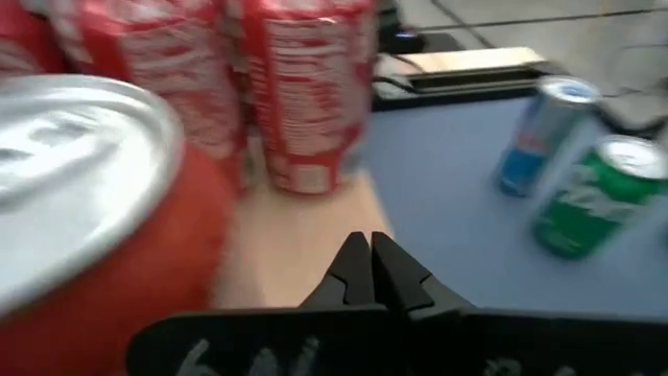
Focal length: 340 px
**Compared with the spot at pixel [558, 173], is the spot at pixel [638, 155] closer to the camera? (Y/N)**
Y

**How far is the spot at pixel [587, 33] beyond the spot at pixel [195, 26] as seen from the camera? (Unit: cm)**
280.3 centimeters

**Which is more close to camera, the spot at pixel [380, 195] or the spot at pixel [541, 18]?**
the spot at pixel [380, 195]

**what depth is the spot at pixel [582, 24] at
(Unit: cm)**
307.9 centimeters

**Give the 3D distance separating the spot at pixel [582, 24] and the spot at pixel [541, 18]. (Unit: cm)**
36.6 centimeters

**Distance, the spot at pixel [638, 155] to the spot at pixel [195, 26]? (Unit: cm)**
34.7 centimeters

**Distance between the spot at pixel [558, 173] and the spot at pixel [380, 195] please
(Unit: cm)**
24.4 centimeters

